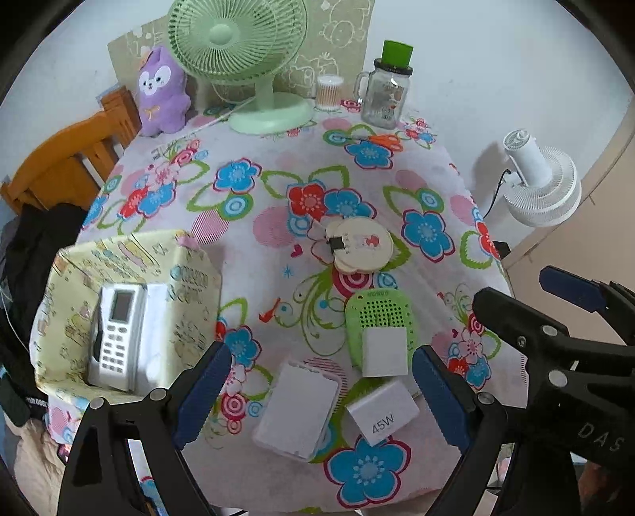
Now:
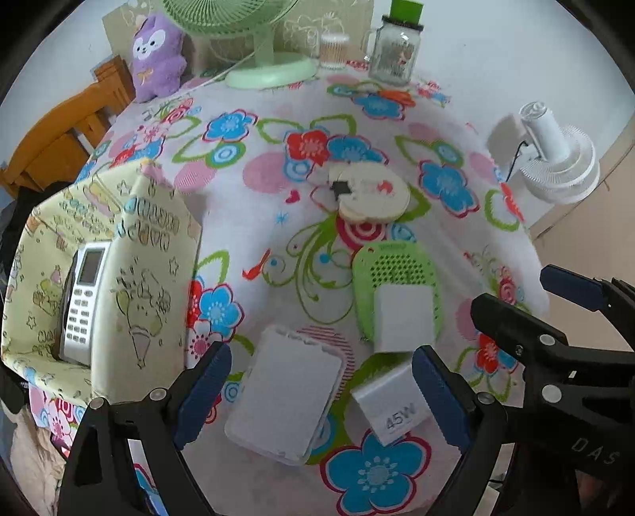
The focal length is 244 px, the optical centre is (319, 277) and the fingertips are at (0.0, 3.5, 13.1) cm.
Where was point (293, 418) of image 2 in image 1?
[303, 426]
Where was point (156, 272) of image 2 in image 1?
[196, 322]
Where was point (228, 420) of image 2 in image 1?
[254, 430]
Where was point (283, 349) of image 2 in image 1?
[294, 376]
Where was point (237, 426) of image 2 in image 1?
[261, 434]
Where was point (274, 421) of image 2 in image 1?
[289, 429]
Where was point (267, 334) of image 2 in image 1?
[282, 366]
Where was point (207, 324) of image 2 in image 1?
[232, 357]
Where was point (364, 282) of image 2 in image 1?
[354, 323]
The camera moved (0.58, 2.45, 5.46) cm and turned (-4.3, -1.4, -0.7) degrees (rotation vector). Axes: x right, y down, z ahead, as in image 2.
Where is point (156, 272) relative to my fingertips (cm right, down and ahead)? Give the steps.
Same point in image 1: (196, 322)
Lens distortion: too large to triangulate
Estimated depth ≈ 12.8 cm
Right of the camera ≈ -10.2 cm
Down from the camera ≈ -0.3 cm
From the fingertips = (right, down, depth) - fingertips = (-10.2, -0.3, 12.8) - (0.0, 3.5, 13.1) = (-10.2, -3.8, -0.3) cm
Between the fingers? no
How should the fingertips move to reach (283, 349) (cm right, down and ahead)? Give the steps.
Same point in image 1: (294, 376)
Lens distortion: small
Corrected for the turn = (294, 376) rotated by (4.3, 1.4, 0.7) degrees = (300, 355)
Disparity in x = 300 - 283 = 17 px
Pixels from centre = 300 - 319 = -19 px
Depth = (focal length × move right - pixels from centre × move ahead) / disparity = (244 × 0.58 - (-19) × 5.46) / 17 = (141.52 - (-103.74)) / 17 = 245.26 / 17 = 14.4 cm
Right of the camera = (x - centre x) × depth / focal length = (283 - 319) × 14.4 / 244 = -2.1 cm
Down from the camera = (y - centre y) × depth / focal length = (349 - 277) × 14.4 / 244 = 4.2 cm
From the fingertips = (right, down, depth) - fingertips = (-2.1, 4.2, 14.4) - (0.0, 3.5, 13.1) = (-2.1, 0.7, 1.3) cm
Between the fingers? maybe
